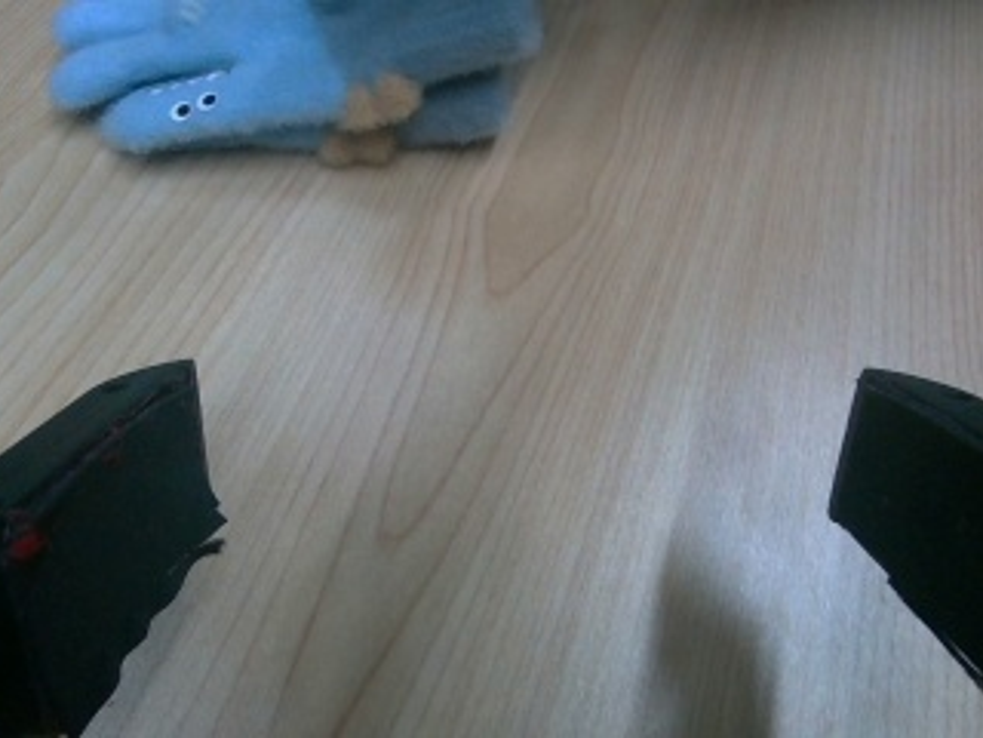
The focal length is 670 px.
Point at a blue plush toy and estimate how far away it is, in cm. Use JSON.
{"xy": [302, 75], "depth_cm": 15.8}
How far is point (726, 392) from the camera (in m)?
0.133
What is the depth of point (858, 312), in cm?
14.2
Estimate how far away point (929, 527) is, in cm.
7.3
